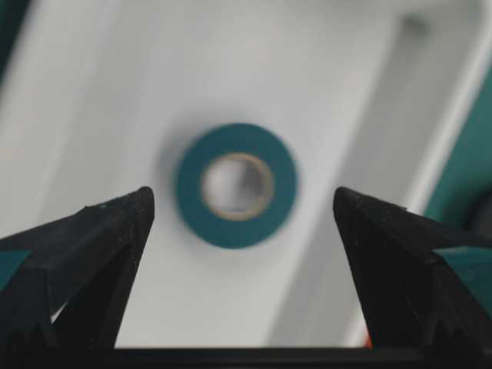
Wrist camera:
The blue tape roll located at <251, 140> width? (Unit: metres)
approx. 0.070 metres
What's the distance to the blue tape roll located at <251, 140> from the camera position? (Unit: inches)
approx. 10.7 inches
